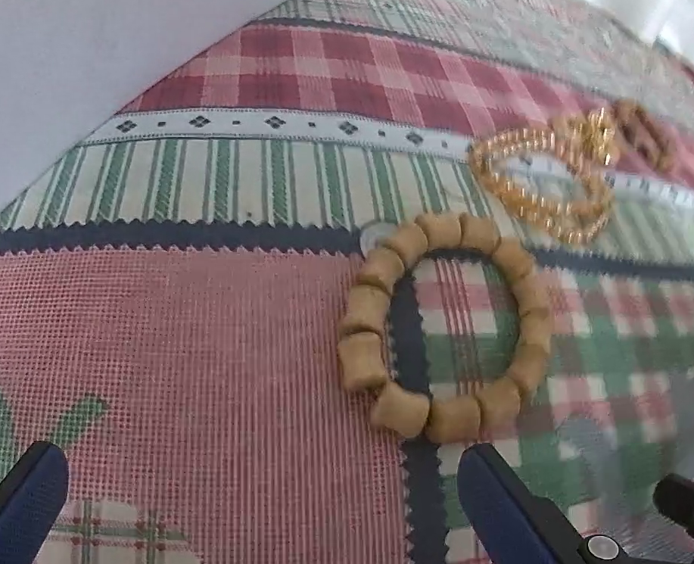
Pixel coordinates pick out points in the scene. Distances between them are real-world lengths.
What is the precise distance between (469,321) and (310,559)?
0.099 metres

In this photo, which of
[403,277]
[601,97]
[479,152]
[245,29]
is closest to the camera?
[403,277]

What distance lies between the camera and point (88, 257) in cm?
14.3

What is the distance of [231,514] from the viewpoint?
11.5 centimetres

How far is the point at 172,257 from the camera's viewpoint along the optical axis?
0.151 m

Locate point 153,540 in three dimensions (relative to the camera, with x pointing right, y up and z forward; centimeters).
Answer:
(-5.0, -7.1, 10.4)

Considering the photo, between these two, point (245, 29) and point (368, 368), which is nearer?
point (368, 368)

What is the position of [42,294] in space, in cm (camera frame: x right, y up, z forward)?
(-10.2, -0.3, 13.2)

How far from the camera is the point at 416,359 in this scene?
0.154 meters

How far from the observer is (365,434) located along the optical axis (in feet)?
0.450

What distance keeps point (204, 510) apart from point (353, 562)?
0.045 m

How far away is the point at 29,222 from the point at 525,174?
0.743ft

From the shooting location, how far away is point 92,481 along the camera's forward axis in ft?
0.356

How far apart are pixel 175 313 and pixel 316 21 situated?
0.212m

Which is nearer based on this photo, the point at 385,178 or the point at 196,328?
the point at 196,328

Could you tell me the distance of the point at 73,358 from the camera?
125mm

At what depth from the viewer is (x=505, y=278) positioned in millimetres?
182
